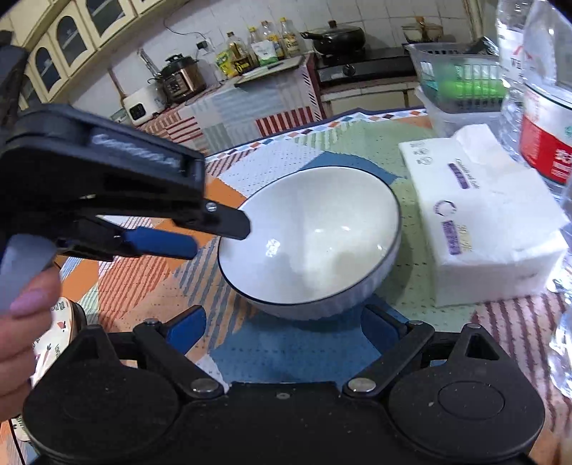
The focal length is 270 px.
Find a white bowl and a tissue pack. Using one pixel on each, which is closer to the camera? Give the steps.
White bowl: pixel (322, 243), depth ≈ 19.0 cm
Tissue pack: pixel (491, 217), depth ≈ 11.6 cm
Comparison: 11.6 < 19.0
Closer to the camera: tissue pack
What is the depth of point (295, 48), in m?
1.087
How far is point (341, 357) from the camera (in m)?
0.153
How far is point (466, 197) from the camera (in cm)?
13.2
